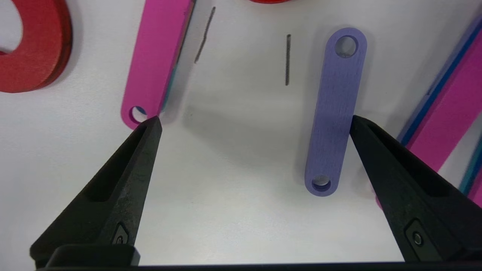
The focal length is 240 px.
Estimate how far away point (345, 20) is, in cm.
11.7
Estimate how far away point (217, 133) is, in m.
0.138
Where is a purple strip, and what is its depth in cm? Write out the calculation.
Position in the image: (335, 113)
Opposite edges: (316, 195), (350, 27)
Span in the image = sqrt((350 - 316)**2 + (195 - 27)**2) = 171 px
Physical span ~ 9.0 cm
Depth = focal length * physical span / span in the image = 240 * 9.0 / 171 = 12.6 cm
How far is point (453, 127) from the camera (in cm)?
11.7
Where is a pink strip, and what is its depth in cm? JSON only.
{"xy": [158, 60], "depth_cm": 11.9}
